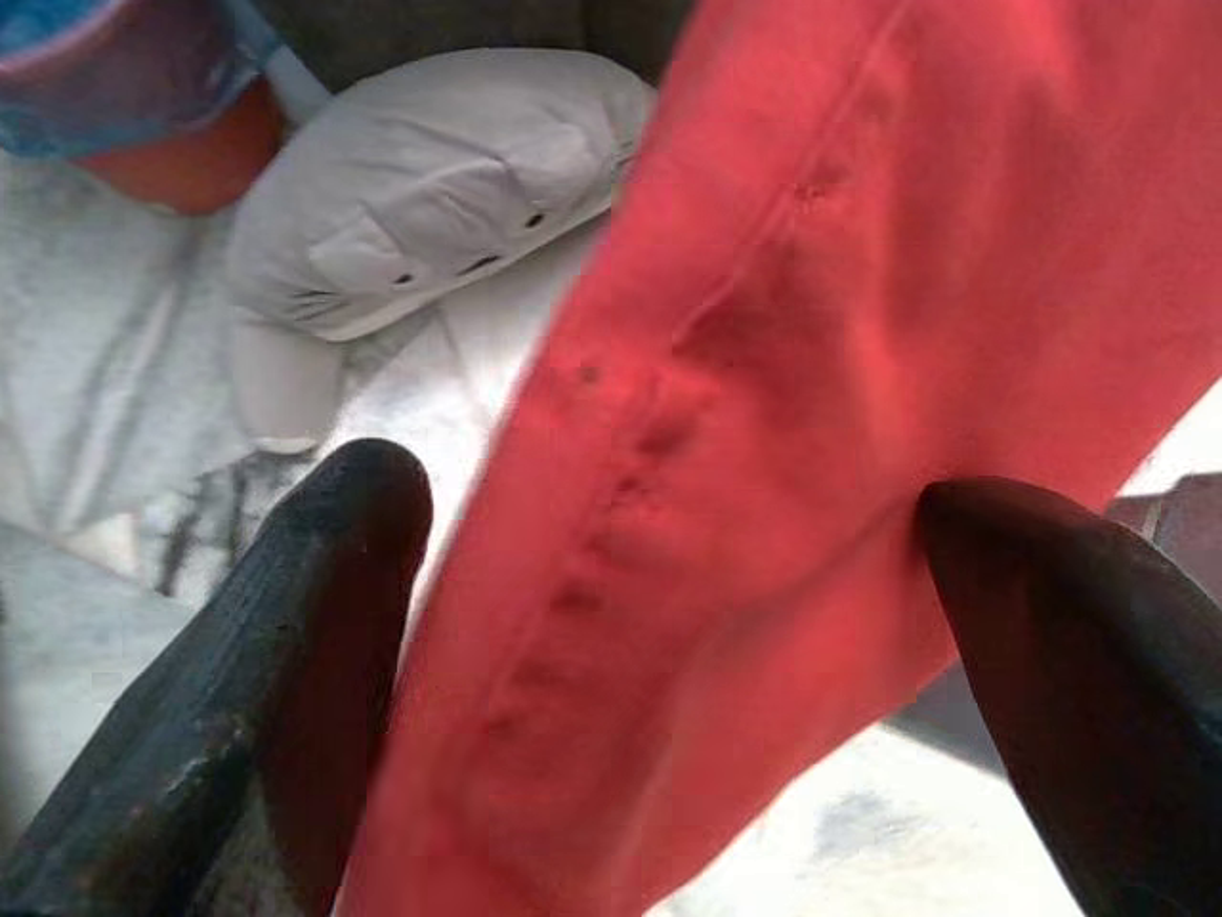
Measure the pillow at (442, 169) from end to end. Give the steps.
Actual span ≈ 36.6 cm
Endpoints: (230, 274), (634, 75)
Span in pixels = sqrt((634 - 230)^2 + (274 - 75)^2) = 450 px
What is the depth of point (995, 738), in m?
0.084
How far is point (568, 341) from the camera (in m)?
0.070
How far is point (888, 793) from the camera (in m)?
0.678
